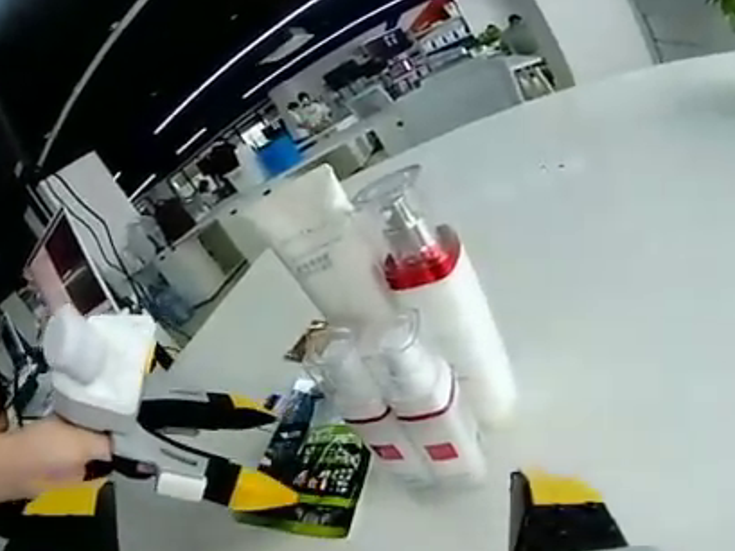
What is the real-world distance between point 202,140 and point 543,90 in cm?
398.6

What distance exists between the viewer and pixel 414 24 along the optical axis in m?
3.876

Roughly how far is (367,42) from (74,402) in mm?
4891

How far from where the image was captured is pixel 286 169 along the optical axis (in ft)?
9.217

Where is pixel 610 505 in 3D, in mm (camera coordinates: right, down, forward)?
(131, 110, 138)

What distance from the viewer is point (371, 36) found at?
4.010 m

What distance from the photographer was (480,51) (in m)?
3.768

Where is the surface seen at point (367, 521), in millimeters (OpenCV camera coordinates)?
(5, 154, 203)

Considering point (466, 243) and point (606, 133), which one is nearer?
point (466, 243)

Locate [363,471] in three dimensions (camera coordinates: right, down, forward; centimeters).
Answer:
(0.1, 13.5, 23.7)

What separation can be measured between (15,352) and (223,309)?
1.125 m

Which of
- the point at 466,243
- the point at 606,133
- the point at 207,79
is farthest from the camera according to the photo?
the point at 207,79

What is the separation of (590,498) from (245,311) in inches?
25.11

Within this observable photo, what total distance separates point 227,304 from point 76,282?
0.326m

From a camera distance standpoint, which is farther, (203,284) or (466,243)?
(203,284)

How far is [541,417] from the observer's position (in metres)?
0.209

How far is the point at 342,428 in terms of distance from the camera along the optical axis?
0.927ft

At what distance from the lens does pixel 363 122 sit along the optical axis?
2.727 metres

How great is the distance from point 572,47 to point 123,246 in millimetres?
4062

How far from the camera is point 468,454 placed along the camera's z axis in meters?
0.173

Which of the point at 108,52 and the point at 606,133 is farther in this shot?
the point at 108,52

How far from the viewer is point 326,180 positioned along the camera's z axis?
0.187 metres

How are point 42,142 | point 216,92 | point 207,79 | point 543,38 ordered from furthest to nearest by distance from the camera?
point 216,92, point 207,79, point 42,142, point 543,38
